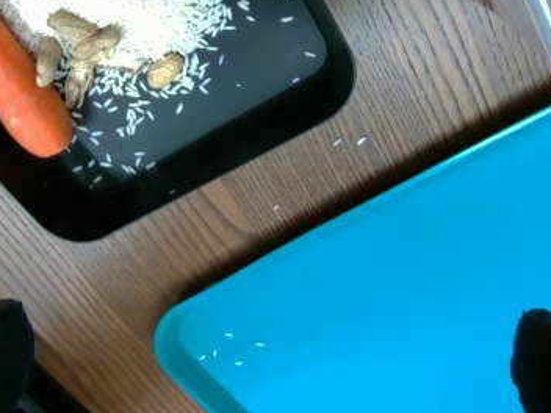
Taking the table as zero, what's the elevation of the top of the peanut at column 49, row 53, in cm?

2.1 cm.

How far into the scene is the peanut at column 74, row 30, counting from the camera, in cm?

25.2 cm.

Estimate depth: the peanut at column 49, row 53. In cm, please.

25.7 cm.

